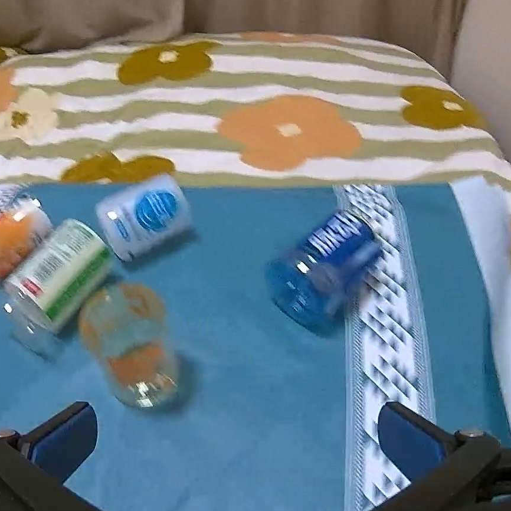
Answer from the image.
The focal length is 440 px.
The blue bottle located at 317,276 length? From one end to the other, the blue bottle located at 317,276 is roughly 98 millimetres.
Tell me the distance between the camera and the flowered striped quilt located at 251,108. Looking through the camera, the flowered striped quilt located at 251,108 is about 891 millimetres away.
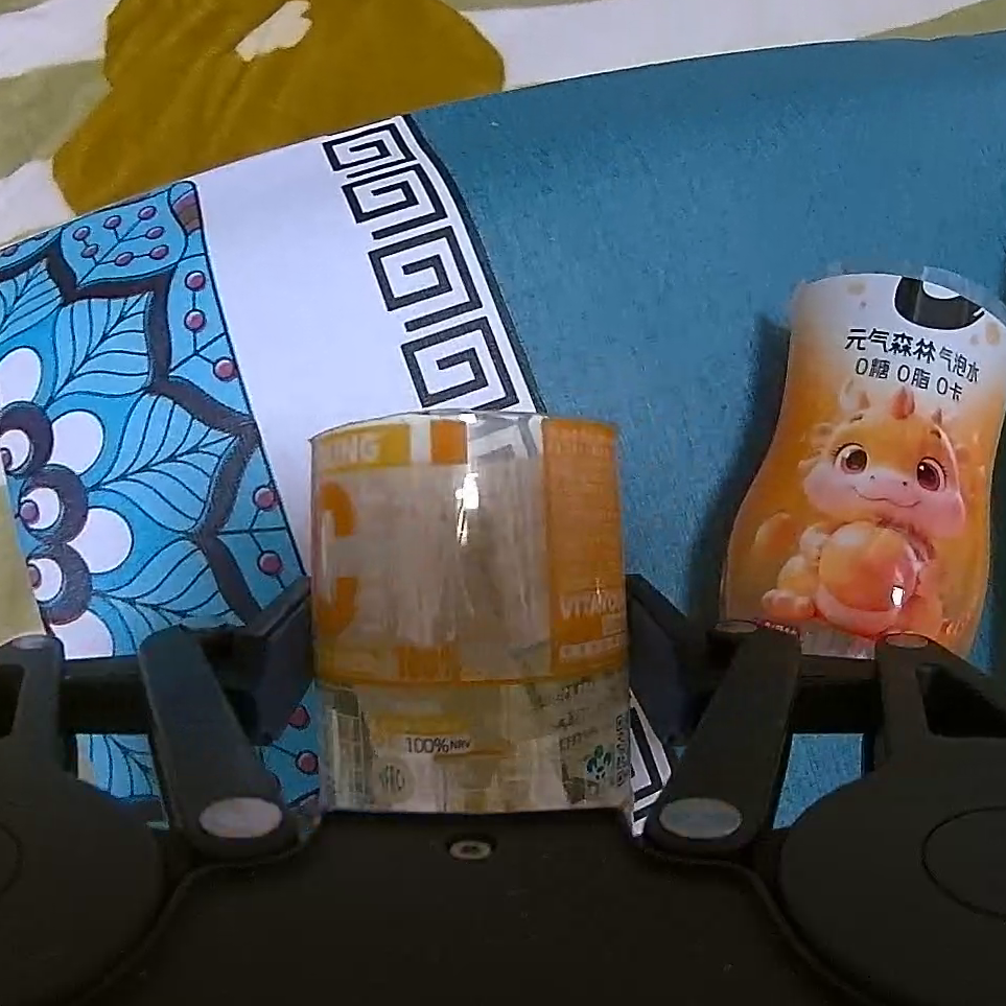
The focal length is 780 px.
The orange label located at 582,491 length? From one end to the other, the orange label located at 582,491 is roughly 40 millimetres.
Tell me the distance between the camera and the orange label located at 582,491. Looking through the camera, the orange label located at 582,491 is about 123 millimetres away.
